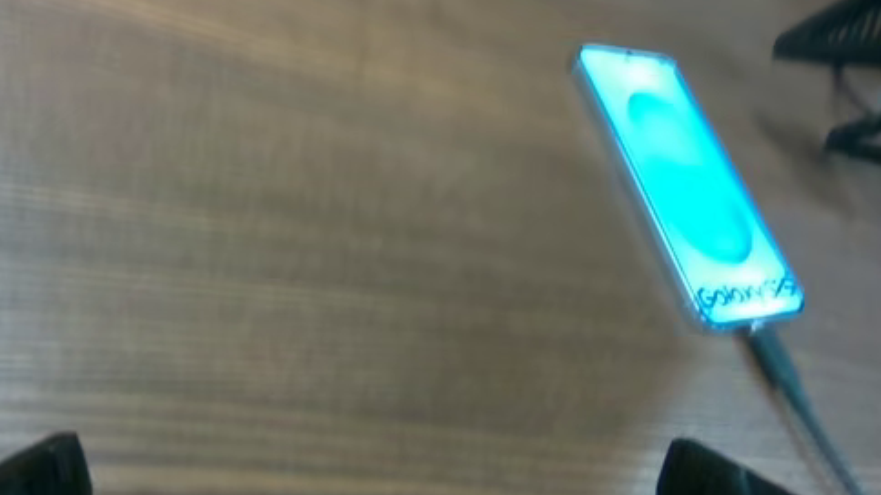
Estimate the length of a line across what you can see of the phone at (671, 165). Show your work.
Physical span ≈ 14.7 cm
Opposite edges: (604, 46), (758, 320)
Span in the image = √((758 − 604)² + (320 − 46)²) = 314 px
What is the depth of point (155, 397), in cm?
14.0
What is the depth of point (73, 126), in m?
0.163
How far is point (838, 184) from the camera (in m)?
0.349
